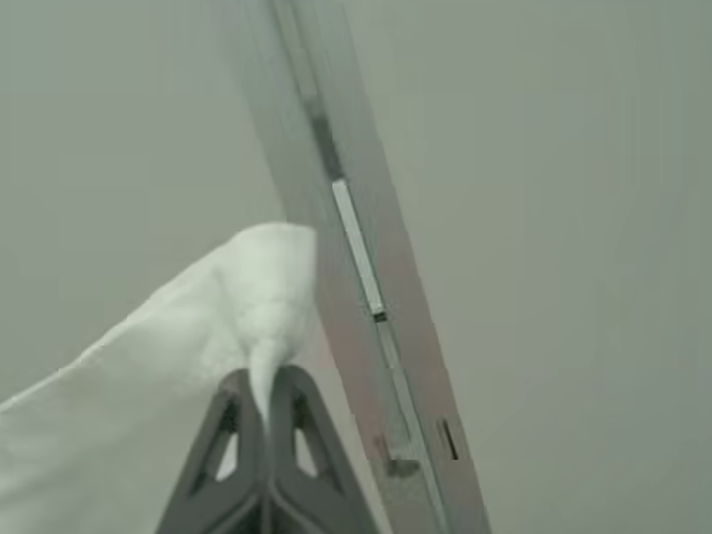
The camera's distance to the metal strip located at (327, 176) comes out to 0.438m.
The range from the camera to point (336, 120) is 0.429m.
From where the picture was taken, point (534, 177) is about 0.417m away.
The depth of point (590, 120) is 0.403m.
